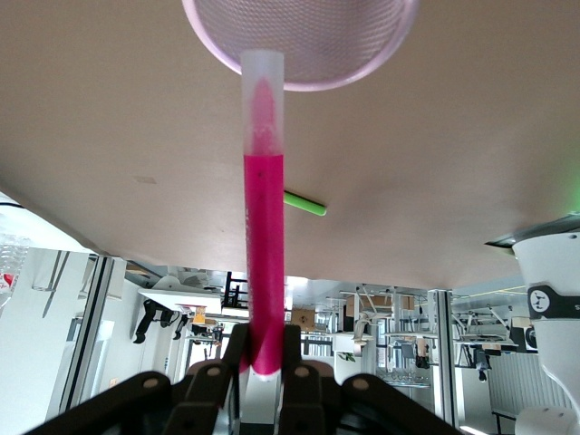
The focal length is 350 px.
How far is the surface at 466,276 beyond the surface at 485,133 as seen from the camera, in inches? 27.0
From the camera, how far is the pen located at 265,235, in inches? 5.1
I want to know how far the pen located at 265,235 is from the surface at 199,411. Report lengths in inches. 2.4
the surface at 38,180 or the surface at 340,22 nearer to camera surface at 340,22
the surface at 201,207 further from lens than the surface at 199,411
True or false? true
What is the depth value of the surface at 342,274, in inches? 44.6
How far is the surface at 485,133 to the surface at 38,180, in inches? 25.4
